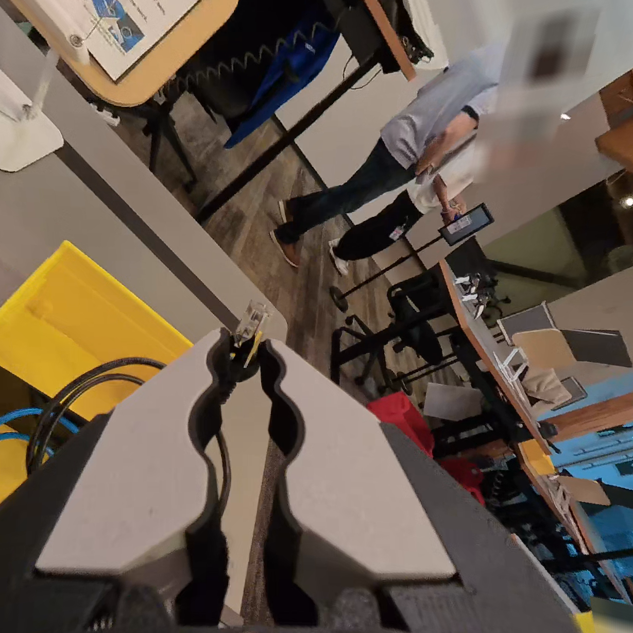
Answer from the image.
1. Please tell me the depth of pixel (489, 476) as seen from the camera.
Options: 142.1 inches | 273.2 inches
142.1 inches
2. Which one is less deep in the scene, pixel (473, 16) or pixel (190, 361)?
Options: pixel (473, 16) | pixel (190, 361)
pixel (190, 361)
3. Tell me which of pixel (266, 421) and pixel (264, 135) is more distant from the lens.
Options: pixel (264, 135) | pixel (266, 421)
pixel (264, 135)
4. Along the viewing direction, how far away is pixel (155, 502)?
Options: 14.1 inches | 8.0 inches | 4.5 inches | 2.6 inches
2.6 inches
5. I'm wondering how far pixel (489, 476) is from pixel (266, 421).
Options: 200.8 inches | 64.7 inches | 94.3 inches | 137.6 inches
137.6 inches
